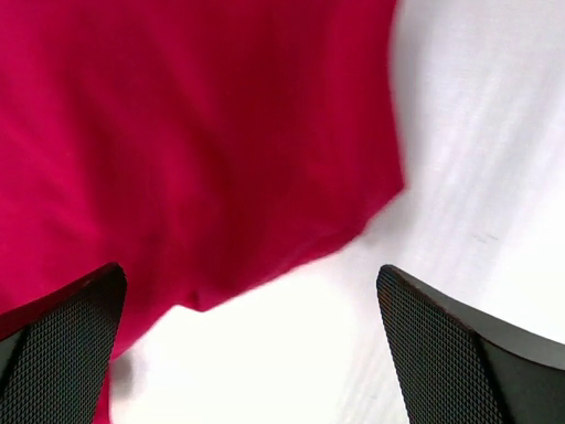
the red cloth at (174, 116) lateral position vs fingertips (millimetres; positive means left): 23
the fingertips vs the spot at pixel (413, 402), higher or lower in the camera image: higher
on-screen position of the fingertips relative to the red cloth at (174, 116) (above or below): below
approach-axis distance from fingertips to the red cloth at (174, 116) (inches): 1.1
